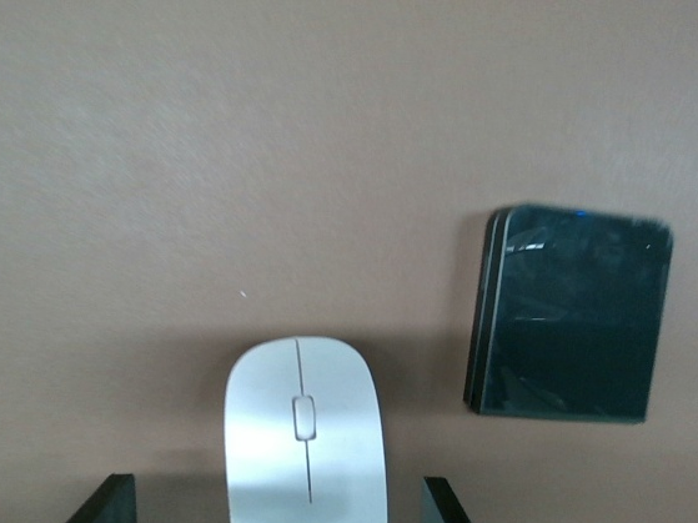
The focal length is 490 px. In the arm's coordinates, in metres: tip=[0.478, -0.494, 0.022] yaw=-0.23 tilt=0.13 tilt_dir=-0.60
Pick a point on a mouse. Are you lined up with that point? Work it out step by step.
Mouse: at (304, 433)
Spot straight below the gripper: (279, 487)
Error right in the image ~ 0.009 m
Error up in the image ~ 0.019 m
Image right, in the arm's axes = (cos(yaw), sin(yaw)) = (cos(-0.23), sin(-0.23)) = (0.974, -0.228)
Image up, in the arm's axes = (-sin(yaw), cos(yaw)) = (0.228, 0.974)
Move = error right * image right + error up * image up = 0.009 * (0.974, -0.228) + 0.019 * (0.228, 0.974) = (0.013, 0.016) m
New position = tip + move = (0.478, -0.494) + (0.013, 0.016) = (0.491, -0.478) m
Length of the move = sqrt(0.013**2 + 0.016**2) = 0.021 m
Lined up (within 0.02 m)? 0.021 >= 0.02, so no
